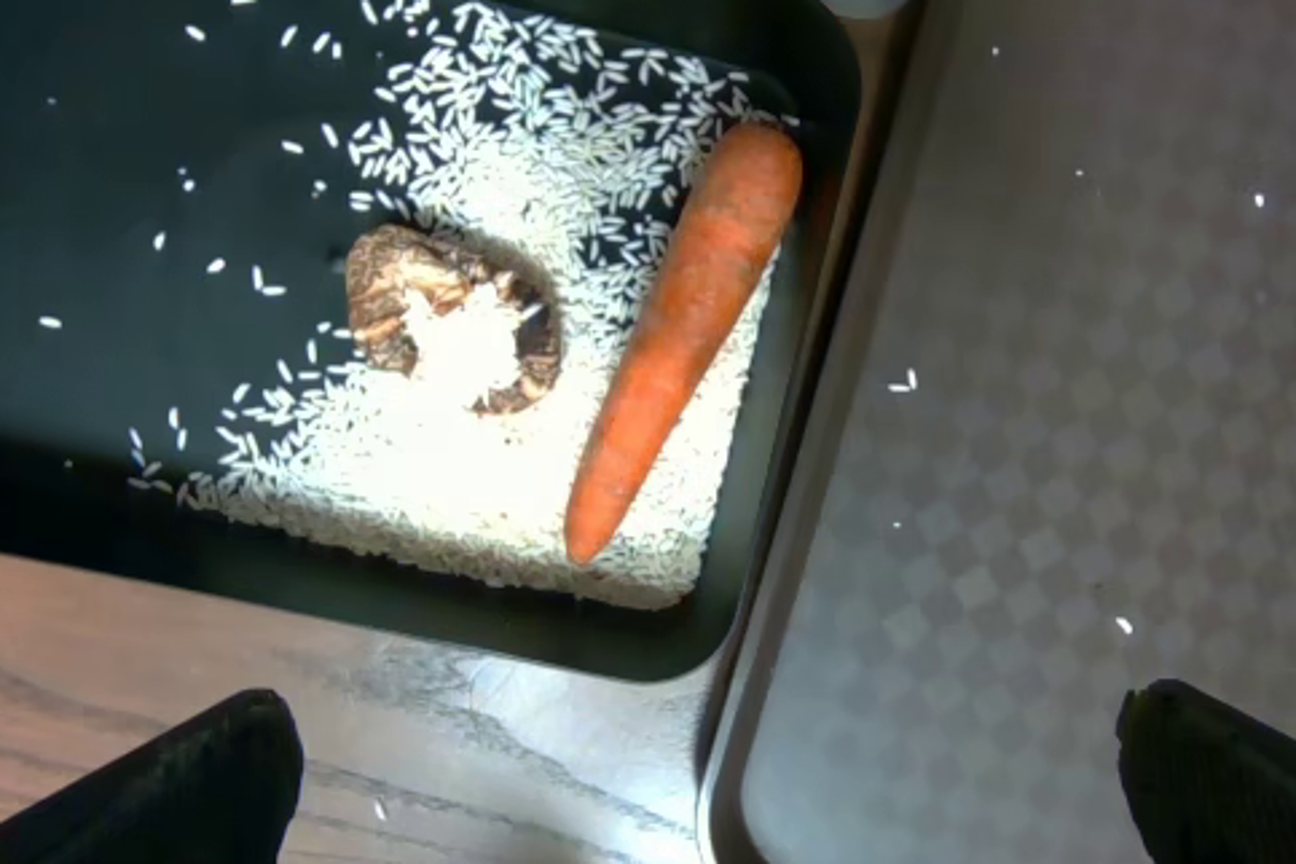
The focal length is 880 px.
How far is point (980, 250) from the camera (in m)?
0.267
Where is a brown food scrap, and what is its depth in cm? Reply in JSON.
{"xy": [411, 264], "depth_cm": 23.4}
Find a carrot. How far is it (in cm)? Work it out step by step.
Pixel: (744, 194)
Edge pixels: (581, 562), (773, 130)
Apparent span = sqrt((773 - 581)^2 + (562 - 130)^2) = 473 px
True span ≈ 13.2 cm
Depth = focal length * true span / apparent span = 880 * 13.2 / 473 = 24.6 cm
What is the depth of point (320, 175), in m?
0.253
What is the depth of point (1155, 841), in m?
0.090
